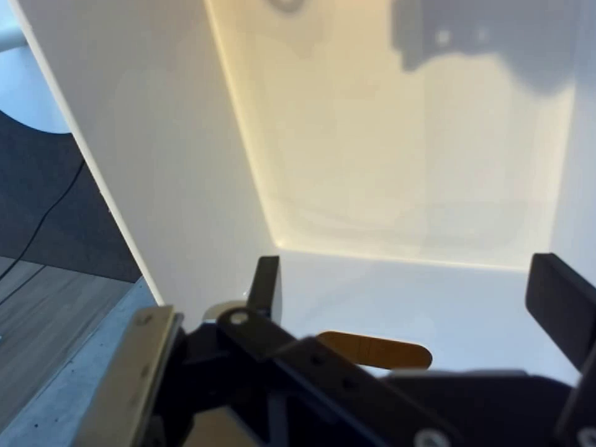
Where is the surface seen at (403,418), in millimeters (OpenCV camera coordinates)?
(18, 33, 75)

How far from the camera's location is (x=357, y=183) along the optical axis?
39.7 centimetres

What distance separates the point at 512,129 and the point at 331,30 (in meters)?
0.151

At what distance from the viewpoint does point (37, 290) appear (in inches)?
72.37

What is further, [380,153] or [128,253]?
[128,253]

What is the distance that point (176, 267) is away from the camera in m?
0.354

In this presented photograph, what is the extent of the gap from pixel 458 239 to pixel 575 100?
146 millimetres

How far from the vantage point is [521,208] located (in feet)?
1.177

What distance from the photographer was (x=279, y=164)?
41.2 centimetres

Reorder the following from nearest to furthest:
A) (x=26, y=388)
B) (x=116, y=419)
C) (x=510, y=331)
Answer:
(x=116, y=419), (x=510, y=331), (x=26, y=388)

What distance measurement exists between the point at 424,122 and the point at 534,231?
13.2 centimetres

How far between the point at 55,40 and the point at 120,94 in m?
0.047

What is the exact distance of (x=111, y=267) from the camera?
1869 mm

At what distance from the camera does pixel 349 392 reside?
3.29 inches

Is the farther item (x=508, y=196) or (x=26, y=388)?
(x=26, y=388)

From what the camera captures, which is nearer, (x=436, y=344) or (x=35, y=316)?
(x=436, y=344)

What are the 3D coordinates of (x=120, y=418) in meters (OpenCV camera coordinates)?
(-0.032, 0.036, 0.085)

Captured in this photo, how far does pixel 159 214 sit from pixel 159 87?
0.290 ft

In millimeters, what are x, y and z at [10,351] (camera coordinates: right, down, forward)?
(-964, 430, 1591)

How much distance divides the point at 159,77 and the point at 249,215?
153mm

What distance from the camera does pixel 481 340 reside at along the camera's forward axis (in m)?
0.355

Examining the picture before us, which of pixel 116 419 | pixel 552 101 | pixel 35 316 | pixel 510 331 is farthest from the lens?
pixel 35 316

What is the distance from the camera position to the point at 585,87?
0.283m
